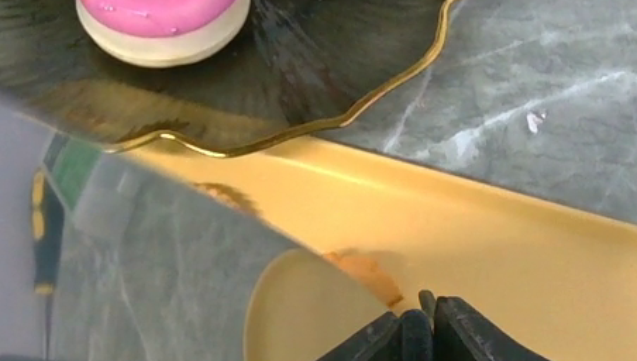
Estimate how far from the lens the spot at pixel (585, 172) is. 24.8 cm.
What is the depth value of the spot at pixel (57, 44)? 26.1 cm.
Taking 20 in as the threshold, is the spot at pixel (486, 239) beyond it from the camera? No.
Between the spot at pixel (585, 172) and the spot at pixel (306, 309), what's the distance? 12.8 cm.
